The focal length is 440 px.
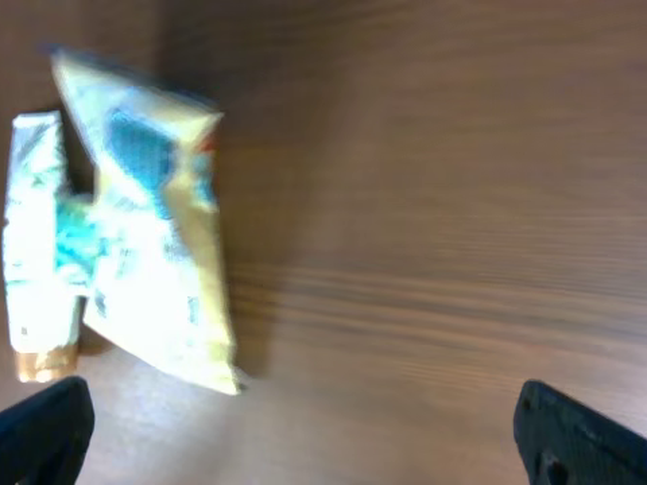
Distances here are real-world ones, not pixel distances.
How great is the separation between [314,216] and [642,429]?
19.6 centimetres

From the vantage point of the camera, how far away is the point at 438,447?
26.0 cm

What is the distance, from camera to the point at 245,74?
0.266 m

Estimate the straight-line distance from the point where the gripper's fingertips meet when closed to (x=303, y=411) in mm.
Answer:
215

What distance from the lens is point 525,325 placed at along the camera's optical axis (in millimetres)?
228

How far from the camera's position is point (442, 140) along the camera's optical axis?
228 millimetres

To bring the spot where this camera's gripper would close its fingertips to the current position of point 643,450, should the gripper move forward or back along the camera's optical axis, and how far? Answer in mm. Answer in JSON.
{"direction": "back", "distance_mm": 28}

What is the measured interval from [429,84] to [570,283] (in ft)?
0.396

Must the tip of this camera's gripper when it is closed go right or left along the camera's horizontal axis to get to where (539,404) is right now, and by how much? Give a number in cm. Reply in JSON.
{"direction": "right", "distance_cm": 4.7}

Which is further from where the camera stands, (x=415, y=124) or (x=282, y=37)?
(x=282, y=37)

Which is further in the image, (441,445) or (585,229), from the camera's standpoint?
(441,445)

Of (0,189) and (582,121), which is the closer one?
(582,121)

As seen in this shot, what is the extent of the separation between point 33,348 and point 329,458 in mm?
250

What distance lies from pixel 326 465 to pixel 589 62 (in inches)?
10.87

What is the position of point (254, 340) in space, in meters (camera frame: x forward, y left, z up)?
(0.301, 0.048, -0.067)

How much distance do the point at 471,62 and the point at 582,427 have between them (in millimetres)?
187

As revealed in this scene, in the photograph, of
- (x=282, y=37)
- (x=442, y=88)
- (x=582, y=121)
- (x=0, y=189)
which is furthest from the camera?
(x=0, y=189)

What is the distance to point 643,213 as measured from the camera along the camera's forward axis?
0.656 feet

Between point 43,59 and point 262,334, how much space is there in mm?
280

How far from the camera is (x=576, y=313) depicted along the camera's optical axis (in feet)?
0.716

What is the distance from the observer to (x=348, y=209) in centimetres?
25.6

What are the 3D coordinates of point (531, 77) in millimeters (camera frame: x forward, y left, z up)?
(207, -97, 77)

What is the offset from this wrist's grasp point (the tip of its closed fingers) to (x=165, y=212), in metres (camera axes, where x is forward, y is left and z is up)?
(0.125, 0.076, 0.050)

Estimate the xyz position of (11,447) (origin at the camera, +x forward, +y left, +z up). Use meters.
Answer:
(0.067, 0.050, -0.033)

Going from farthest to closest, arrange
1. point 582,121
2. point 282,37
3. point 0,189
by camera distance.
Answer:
1. point 0,189
2. point 282,37
3. point 582,121

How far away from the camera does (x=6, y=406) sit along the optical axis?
45.5 centimetres

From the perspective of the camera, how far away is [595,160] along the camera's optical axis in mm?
204
